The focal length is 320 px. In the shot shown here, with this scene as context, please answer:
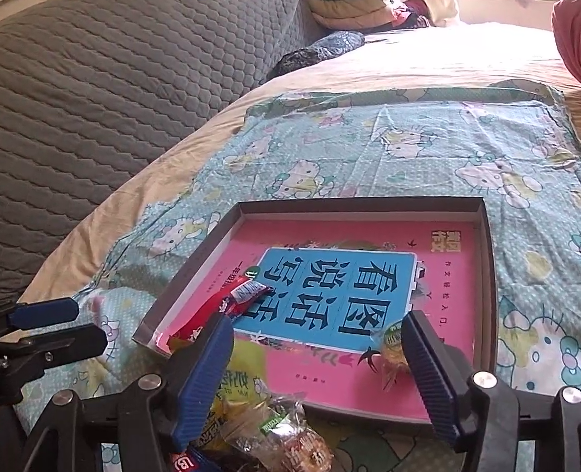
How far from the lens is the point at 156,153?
78.8 cm

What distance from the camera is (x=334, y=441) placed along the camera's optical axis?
184mm

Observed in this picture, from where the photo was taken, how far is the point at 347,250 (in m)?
0.325

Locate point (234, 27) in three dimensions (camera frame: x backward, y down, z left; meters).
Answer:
(-1.019, -0.780, 0.230)

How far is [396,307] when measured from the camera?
0.253 m

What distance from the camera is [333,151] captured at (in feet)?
1.668

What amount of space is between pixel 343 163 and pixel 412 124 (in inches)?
6.00

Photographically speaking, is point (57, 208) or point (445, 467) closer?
point (445, 467)

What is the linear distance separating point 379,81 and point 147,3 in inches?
29.12

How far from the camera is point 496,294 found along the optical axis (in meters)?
0.193

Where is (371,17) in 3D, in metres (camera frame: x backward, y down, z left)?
(-1.435, -1.207, -0.416)

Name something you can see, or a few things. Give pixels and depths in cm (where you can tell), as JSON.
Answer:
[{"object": "grey quilted headboard", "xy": [88, 87], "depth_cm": 61.1}, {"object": "shallow dark box", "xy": [489, 275], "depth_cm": 21.9}, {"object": "red snack bar", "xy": [219, 306]}, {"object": "small clear-wrapped cake", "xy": [394, 349]}]

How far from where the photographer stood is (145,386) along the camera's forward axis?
0.253 feet

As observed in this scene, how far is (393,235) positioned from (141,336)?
27.6 centimetres

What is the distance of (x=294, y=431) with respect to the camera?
0.504ft

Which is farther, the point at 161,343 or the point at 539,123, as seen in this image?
the point at 539,123

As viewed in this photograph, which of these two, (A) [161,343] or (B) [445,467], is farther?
(A) [161,343]

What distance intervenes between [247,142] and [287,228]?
1.096ft
